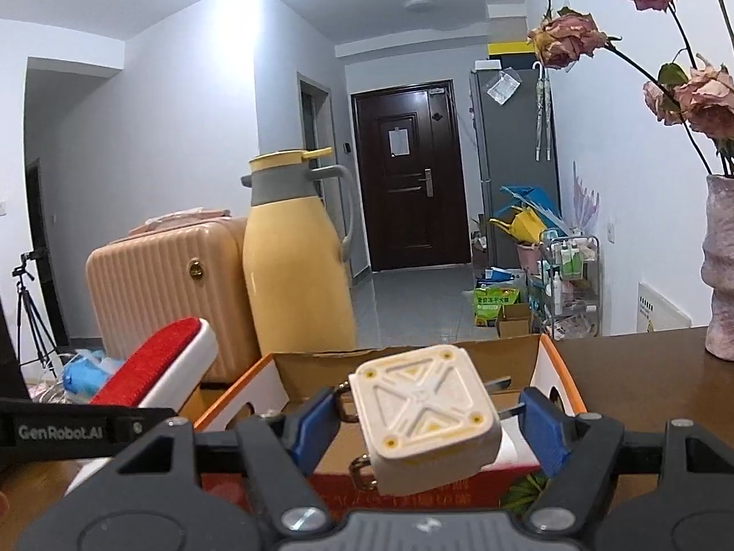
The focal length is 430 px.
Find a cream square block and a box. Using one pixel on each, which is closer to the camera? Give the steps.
Cream square block: pixel (425, 417), depth ≈ 11.8 cm
Box: pixel (562, 386), depth ≈ 36.5 cm
Compare the depths: 11.8 < 36.5
Closer: cream square block
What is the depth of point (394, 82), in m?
4.419
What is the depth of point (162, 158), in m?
2.666
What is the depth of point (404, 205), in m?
4.777
